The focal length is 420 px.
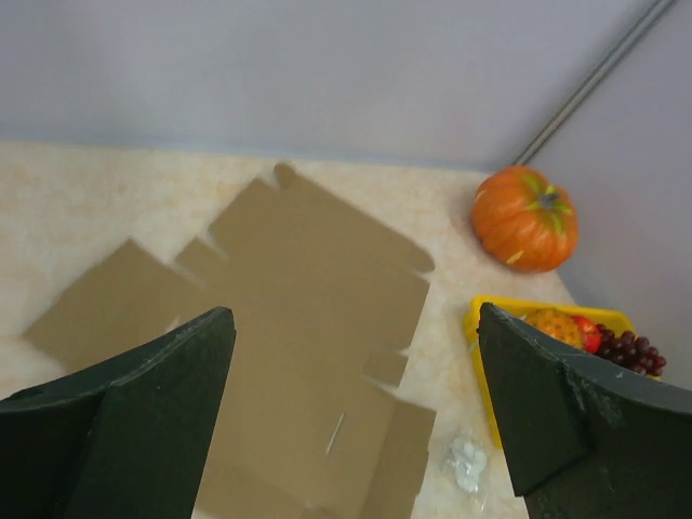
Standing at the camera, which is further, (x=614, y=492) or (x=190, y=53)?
(x=190, y=53)

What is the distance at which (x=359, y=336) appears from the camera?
652 mm

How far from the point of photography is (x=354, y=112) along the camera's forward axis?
79.7 cm

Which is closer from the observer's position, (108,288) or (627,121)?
(108,288)

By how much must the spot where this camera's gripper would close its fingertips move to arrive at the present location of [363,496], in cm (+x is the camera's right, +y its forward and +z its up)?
(1.4, 37.3, -27.5)

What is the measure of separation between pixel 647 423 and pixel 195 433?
103mm

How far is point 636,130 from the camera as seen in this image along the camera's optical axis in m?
0.826

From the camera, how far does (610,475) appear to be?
0.233 ft

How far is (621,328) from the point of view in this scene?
820 mm

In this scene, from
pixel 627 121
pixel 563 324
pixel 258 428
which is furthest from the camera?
pixel 627 121

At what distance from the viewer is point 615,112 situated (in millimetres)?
861

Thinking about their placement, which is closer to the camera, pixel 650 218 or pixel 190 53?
pixel 190 53

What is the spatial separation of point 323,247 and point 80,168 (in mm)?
397

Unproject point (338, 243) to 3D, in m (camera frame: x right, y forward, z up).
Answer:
(-0.022, 0.745, 0.029)

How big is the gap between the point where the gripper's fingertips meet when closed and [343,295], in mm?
538

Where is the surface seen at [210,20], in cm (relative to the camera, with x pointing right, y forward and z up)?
(-19.6, 58.2, 33.4)

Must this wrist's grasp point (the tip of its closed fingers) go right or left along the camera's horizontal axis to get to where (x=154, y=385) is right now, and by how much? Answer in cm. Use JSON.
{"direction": "left", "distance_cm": 4.4}

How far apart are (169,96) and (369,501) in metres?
0.651

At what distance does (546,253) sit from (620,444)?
0.798 metres

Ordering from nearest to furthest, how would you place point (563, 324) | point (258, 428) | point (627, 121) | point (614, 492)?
point (614, 492)
point (258, 428)
point (563, 324)
point (627, 121)

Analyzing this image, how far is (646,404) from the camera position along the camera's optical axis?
0.207 ft

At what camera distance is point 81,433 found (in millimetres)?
68

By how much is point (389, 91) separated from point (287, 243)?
345mm

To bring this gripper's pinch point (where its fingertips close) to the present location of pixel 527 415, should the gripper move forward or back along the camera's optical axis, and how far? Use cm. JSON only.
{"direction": "back", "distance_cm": 4.4}

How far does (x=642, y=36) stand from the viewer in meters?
0.806

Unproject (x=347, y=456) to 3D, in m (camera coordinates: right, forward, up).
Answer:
(-0.005, 0.542, -0.254)

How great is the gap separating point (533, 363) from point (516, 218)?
0.747 meters
